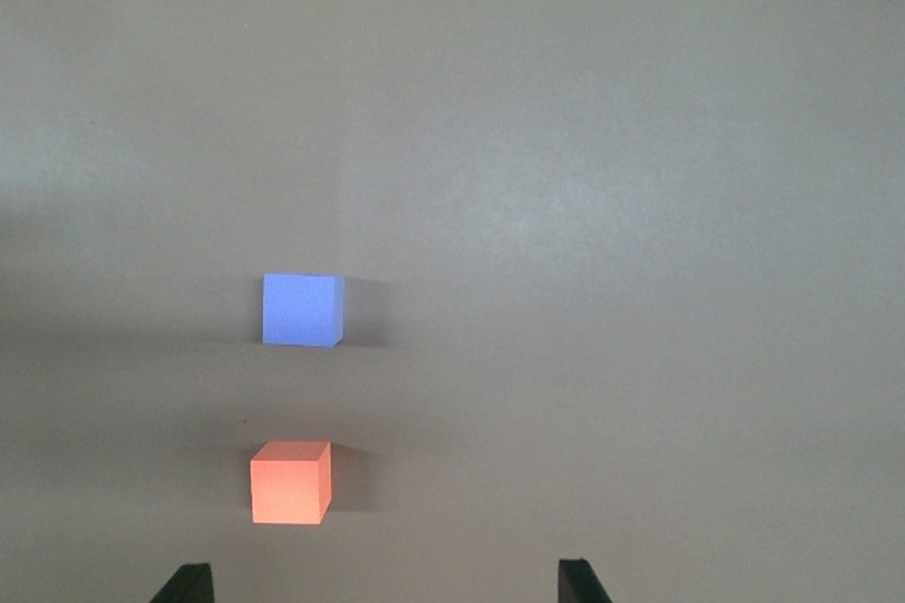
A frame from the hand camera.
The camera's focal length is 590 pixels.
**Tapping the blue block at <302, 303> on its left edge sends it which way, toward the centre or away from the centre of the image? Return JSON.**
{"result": "toward the centre"}

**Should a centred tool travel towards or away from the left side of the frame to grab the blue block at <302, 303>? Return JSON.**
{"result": "towards"}

